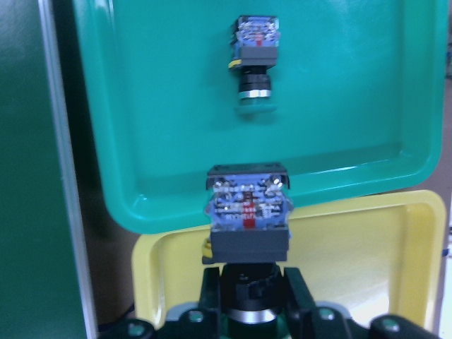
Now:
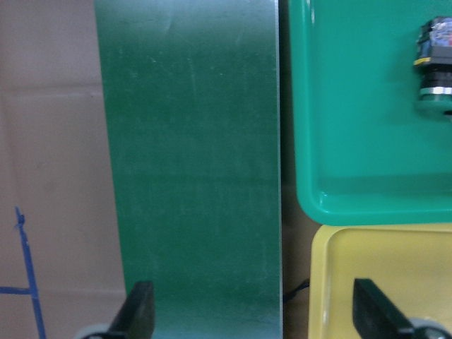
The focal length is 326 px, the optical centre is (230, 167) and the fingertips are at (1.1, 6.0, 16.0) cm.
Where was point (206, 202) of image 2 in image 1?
out of view
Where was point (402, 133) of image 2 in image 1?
[226, 137]
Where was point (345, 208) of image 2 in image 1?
[164, 212]
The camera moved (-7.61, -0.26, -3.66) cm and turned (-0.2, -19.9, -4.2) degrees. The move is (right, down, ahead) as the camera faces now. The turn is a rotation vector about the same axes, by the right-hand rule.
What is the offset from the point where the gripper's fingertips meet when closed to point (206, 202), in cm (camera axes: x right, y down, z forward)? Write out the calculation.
In image 1: out of view, so can't triangulate
Estimated depth ≈ 28.9 cm
Right of the camera = (x - centre x) * depth / focal length = (206 - 230) * 28.9 / 326 = -2.1 cm
Down from the camera = (y - centre y) * depth / focal length = (202 - 167) * 28.9 / 326 = 3.1 cm
Offset = (right, down, depth) - fingertips = (-2.1, 3.1, 28.9) - (1.1, 6.0, 16.0) = (-3.2, -2.9, 12.9) cm
Between the fingers? no
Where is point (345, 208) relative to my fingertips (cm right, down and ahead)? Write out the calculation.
In image 1: (164, 212)
Lens distortion: small
Corrected for the turn = (164, 212) rotated by (0.2, 19.9, 4.2) degrees = (275, 210)
Disparity in x = 275 - 345 = -70 px
Pixels from centre = 275 - 230 = 45 px
Depth = (focal length * move right - pixels from centre * move ahead) / disparity = (326 * (-7.61) - 45 * (-3.66)) / (-70) = (-2480.86 - (-164.7)) / (-70) = -2316.16 / (-70) = 33.1 cm
Right of the camera = (x - centre x) * depth / focal length = (345 - 230) * 33.1 / 326 = 11.7 cm
Down from the camera = (y - centre y) * depth / focal length = (208 - 167) * 33.1 / 326 = 4.2 cm
Offset = (right, down, depth) - fingertips = (11.7, 4.2, 33.1) - (1.1, 6.0, 16.0) = (10.6, -1.8, 17.1) cm
Between the fingers? no
